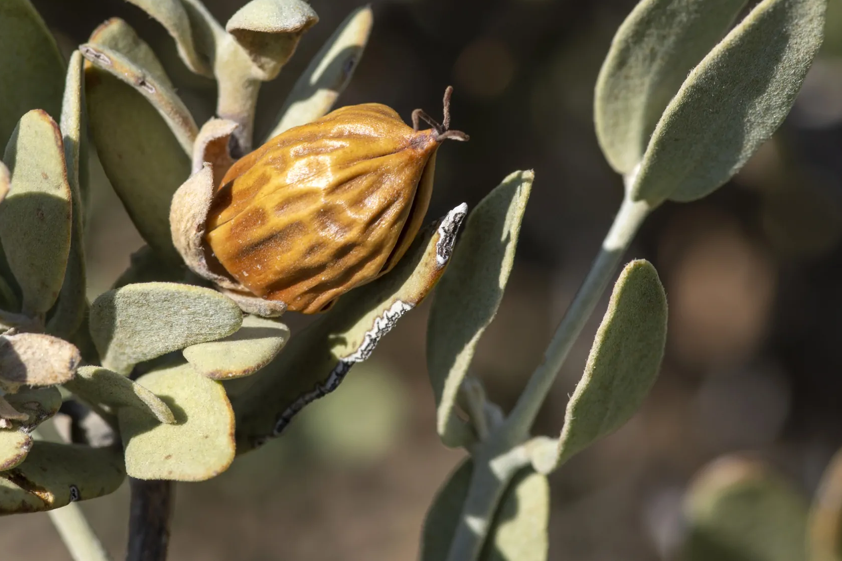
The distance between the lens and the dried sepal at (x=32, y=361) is 4.0 in.
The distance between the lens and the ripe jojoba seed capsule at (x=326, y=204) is 4.3 in.
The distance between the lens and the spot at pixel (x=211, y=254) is 4.5 in.
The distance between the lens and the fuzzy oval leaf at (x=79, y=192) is 4.4 in.
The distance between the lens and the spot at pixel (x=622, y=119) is 5.1 in.
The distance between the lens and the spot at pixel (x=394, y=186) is 4.2 in.
